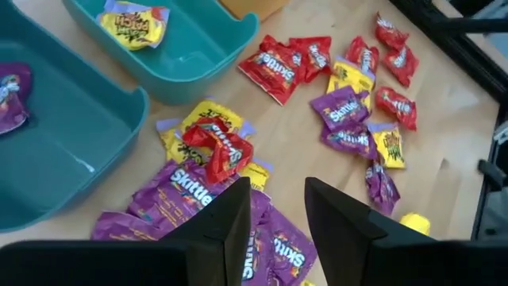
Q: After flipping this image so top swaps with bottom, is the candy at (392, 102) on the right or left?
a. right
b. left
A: a
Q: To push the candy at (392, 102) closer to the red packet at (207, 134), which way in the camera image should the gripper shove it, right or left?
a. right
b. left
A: b
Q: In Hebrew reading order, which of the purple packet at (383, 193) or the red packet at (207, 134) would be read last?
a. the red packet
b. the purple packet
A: a
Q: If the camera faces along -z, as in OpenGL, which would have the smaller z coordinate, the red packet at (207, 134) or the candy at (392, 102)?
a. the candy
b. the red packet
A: a
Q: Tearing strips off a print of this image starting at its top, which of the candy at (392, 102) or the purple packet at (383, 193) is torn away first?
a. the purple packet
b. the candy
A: b
